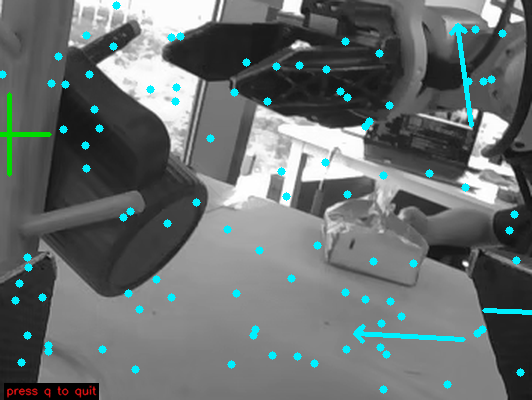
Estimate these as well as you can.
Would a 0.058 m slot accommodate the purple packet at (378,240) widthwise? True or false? false
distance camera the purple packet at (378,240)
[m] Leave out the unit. 0.619
